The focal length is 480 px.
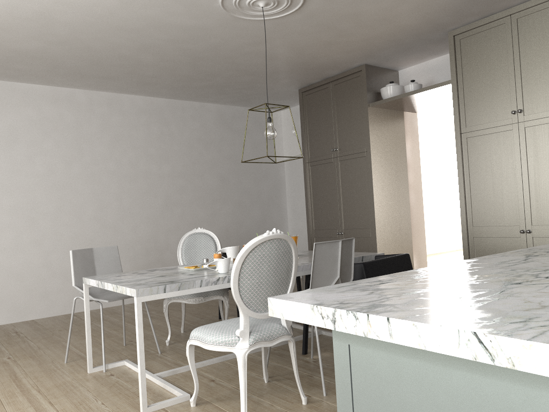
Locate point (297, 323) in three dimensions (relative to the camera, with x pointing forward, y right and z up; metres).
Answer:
(3.86, 0.18, -0.96)

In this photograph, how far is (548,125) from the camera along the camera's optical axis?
138 inches

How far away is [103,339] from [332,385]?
144 cm

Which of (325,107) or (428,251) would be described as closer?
(325,107)

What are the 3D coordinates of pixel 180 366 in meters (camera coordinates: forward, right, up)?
(2.91, -0.57, -0.98)

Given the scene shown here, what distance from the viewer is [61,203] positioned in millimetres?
4953

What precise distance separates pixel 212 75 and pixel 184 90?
639mm

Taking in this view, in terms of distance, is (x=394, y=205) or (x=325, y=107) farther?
(x=325, y=107)

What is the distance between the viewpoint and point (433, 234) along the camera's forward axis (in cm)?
887

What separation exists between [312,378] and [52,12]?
2.94 metres

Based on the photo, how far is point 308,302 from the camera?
34.5 inches

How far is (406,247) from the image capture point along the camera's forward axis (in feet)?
16.7

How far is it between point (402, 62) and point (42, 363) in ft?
13.7

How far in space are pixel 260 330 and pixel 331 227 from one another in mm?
3321

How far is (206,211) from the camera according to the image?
19.6 feet

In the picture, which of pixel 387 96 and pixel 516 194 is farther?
pixel 387 96

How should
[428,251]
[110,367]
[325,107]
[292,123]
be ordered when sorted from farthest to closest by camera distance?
[428,251]
[325,107]
[292,123]
[110,367]

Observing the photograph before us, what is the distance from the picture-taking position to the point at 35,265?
188 inches

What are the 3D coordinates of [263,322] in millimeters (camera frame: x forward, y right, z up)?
(2242, -52, -550)

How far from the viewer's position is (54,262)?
4.88 meters

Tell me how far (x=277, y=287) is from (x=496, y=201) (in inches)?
97.5

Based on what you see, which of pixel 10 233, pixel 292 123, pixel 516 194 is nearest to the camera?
pixel 292 123

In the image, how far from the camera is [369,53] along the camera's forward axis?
179 inches
